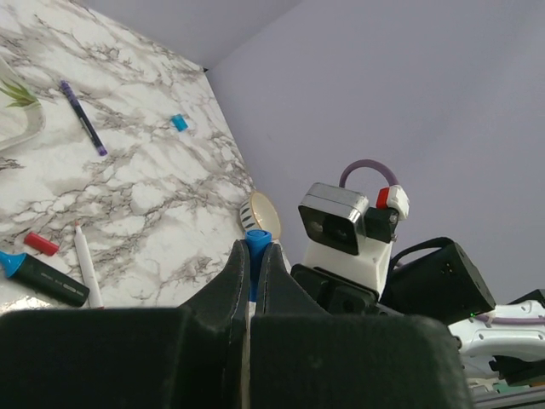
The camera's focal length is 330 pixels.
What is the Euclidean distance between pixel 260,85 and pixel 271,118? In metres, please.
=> 0.094 metres
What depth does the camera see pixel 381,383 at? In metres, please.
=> Its depth is about 0.030 metres.
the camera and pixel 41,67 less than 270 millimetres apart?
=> no
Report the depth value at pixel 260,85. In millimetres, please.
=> The depth is 900 millimetres.
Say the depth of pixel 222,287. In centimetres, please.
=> 9.3 centimetres, roughly.
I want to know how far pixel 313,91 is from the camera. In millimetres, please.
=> 847 millimetres, roughly.
